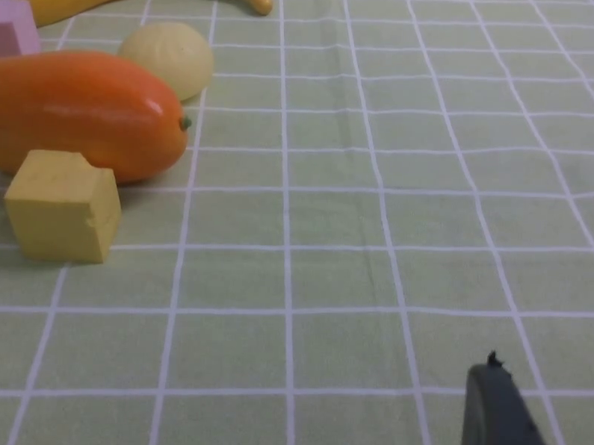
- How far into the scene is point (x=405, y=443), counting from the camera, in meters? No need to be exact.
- 0.24 m
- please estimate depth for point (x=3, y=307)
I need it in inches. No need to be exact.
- 11 in
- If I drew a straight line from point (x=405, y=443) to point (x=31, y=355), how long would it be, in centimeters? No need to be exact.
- 15 cm
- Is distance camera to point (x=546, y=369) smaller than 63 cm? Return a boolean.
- true
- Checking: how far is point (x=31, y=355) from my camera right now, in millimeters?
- 263 mm
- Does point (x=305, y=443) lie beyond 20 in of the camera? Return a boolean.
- false
